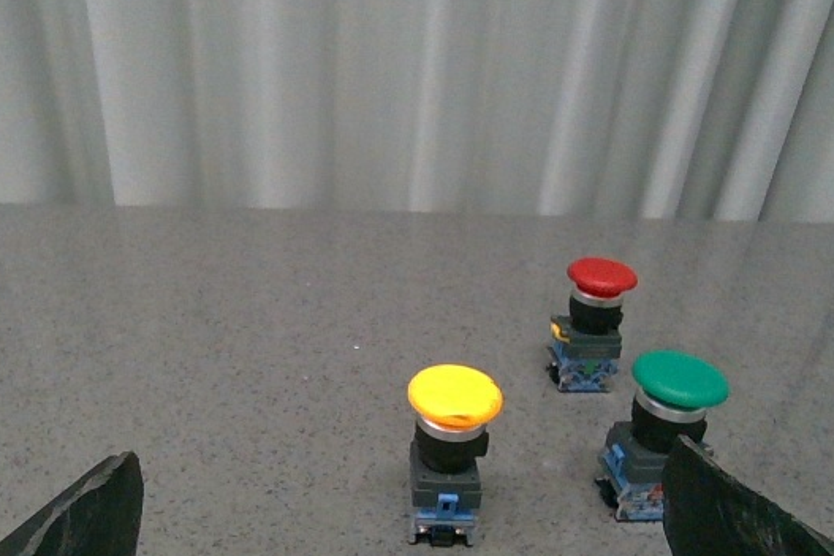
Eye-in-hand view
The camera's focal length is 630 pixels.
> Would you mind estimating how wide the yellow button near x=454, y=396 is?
3.8 cm.
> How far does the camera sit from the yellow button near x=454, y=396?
25.6 cm.
